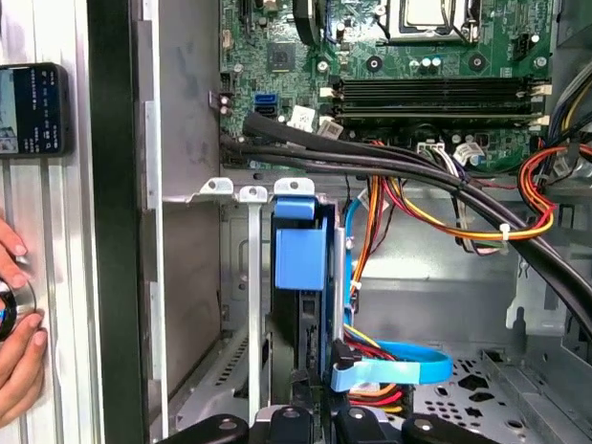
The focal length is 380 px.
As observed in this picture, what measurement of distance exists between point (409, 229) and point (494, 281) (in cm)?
8.1

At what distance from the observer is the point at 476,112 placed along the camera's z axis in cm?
27.2

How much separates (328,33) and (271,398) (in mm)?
244

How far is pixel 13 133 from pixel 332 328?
0.336 meters

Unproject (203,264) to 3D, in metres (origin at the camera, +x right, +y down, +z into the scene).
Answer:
(-0.069, 0.032, 0.281)

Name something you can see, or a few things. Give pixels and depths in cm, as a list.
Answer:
- disk [307,312]: 17.2 cm
- phone [28,109]: 32.7 cm

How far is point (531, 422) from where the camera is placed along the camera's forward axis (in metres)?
0.218

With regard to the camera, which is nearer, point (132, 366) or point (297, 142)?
point (132, 366)

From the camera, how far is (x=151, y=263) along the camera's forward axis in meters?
0.161

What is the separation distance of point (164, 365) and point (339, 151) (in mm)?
149

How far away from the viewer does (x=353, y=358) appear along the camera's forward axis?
0.139 metres

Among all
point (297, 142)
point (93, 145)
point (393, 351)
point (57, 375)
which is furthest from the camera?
point (57, 375)

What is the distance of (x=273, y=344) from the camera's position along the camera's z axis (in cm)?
17.3

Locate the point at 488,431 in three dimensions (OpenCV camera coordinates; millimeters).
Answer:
(110, 119, 212)

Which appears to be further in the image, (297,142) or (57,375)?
(57,375)

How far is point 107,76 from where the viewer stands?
0.150 meters

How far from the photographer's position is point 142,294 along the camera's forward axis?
15.8 cm

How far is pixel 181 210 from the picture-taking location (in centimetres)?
24.0
